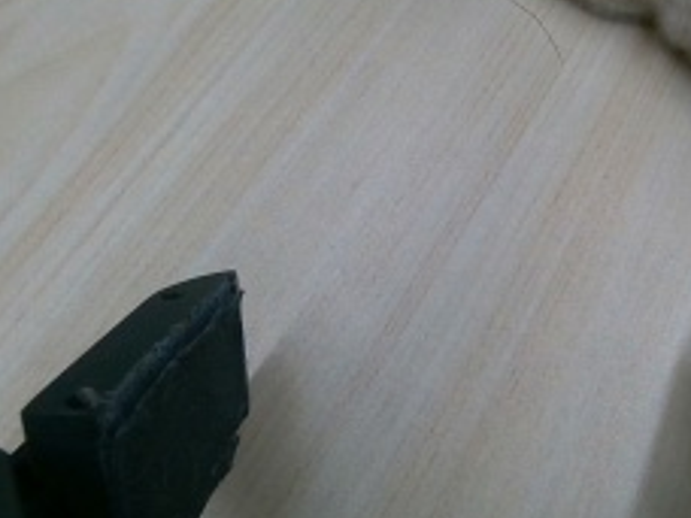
Between the surface at 510,395 and the surface at 528,98, which is further from where the shot was taken?
surface at 528,98
How far do you reckon the surface at 410,361 is from the surface at 465,386? Answer in inches.
0.4
What's the camera depth reading for the surface at 377,237? Answer in inches.
4.7
Nearer to camera: the surface at 410,361, or the surface at 395,110?
surface at 410,361
Range to the surface at 450,213? Answer in inches.
4.7
Estimate the distance from the camera to the surface at 465,386. Answer in inches.
4.1
How far is the surface at 450,213 to the surface at 510,395? Answer in inches.
1.4
